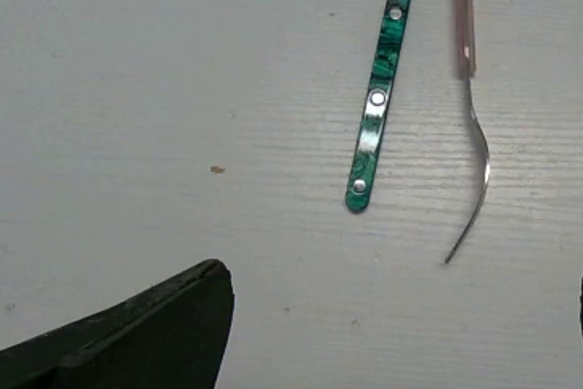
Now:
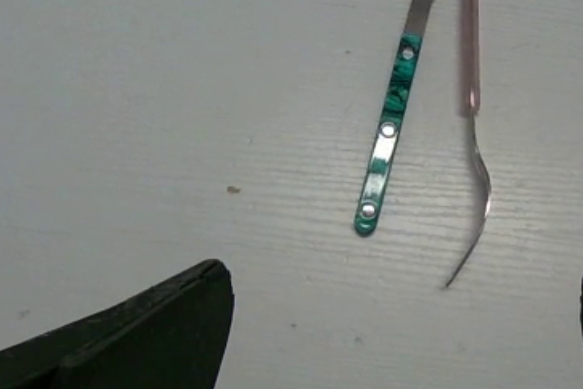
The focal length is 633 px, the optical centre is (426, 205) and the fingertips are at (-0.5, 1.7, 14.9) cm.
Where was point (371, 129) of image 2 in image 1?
[360, 98]
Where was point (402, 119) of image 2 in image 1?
[392, 85]
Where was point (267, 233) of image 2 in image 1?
[254, 214]
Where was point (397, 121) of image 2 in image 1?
[387, 88]
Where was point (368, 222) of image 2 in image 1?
[360, 198]
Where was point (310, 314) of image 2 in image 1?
[304, 297]
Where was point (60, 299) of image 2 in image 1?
[46, 292]
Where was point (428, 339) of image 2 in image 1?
[428, 319]
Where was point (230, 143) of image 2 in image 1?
[211, 120]
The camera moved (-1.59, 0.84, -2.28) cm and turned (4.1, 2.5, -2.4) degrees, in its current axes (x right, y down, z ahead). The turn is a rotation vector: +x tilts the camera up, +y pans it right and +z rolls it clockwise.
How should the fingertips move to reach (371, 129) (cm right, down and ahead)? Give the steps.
In image 1: (360, 98)
Lens distortion: small
Corrected for the turn = (360, 98) rotated by (-4.1, -2.5, 2.4) degrees = (336, 140)
Disparity in x = 336 - 371 = -35 px
Pixels from centre = 336 - 426 = -90 px
Depth = (focal length * move right - pixels from centre * move ahead) / disparity = (633 * (-1.59) - (-90) * (-2.28)) / (-35) = (-1006.47 - 205.2) / (-35) = -1211.67 / (-35) = 34.6 cm
Right of the camera = (x - centre x) * depth / focal length = (371 - 426) * 34.6 / 633 = -3.0 cm
Down from the camera = (y - centre y) * depth / focal length = (129 - 205) * 34.6 / 633 = -4.2 cm
From the fingertips = (right, down, depth) - fingertips = (-3.0, -4.2, 34.6) - (-0.5, 1.7, 14.9) = (-2.5, -5.9, 19.7) cm
Would closing now pinch that exact spot? no
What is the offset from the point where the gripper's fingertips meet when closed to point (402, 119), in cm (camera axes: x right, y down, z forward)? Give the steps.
In image 1: (392, 85)
Lens distortion: small
Corrected for the turn = (392, 85) rotated by (-4.1, -2.5, 2.4) degrees = (369, 129)
Disparity in x = 369 - 402 = -33 px
Pixels from centre = 369 - 426 = -57 px
Depth = (focal length * move right - pixels from centre * move ahead) / disparity = (633 * (-1.59) - (-57) * (-2.28)) / (-33) = (-1006.47 - 129.96) / (-33) = -1136.43 / (-33) = 34.4 cm
Right of the camera = (x - centre x) * depth / focal length = (402 - 426) * 34.4 / 633 = -1.3 cm
Down from the camera = (y - centre y) * depth / focal length = (119 - 205) * 34.4 / 633 = -4.7 cm
From the fingertips = (right, down, depth) - fingertips = (-1.3, -4.7, 34.4) - (-0.5, 1.7, 14.9) = (-0.8, -6.4, 19.5) cm
Would closing now pinch that exact spot? no
